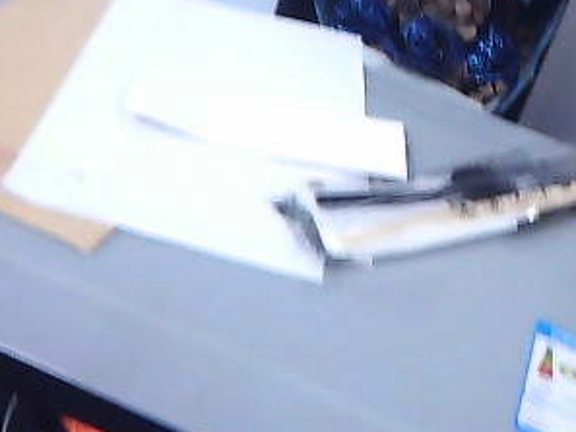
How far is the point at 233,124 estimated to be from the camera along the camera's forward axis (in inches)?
17.64

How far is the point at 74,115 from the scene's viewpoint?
427mm

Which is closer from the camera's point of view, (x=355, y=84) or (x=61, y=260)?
(x=61, y=260)

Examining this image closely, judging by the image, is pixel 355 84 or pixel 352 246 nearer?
pixel 352 246

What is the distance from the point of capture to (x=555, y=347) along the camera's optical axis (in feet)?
1.24

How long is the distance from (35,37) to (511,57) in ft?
1.14

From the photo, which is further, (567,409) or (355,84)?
(355,84)

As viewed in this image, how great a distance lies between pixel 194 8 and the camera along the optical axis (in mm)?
530

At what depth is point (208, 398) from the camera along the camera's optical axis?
0.33 metres

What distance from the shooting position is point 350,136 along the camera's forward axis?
18.07 inches

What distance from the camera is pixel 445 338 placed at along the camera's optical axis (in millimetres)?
371

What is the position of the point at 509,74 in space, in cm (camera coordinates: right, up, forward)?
(16.7, 10.7, 65.0)

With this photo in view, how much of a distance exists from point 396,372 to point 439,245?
0.281ft

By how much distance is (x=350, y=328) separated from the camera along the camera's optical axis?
0.36 m

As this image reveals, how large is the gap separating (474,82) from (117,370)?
415 mm

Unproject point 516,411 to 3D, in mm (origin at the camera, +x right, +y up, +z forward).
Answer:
(90, -77, 348)

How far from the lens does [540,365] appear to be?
37.0 centimetres

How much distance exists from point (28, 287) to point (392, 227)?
0.515ft

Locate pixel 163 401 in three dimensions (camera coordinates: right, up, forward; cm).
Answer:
(-4.3, -6.4, 32.0)

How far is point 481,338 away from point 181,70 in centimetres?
21.6
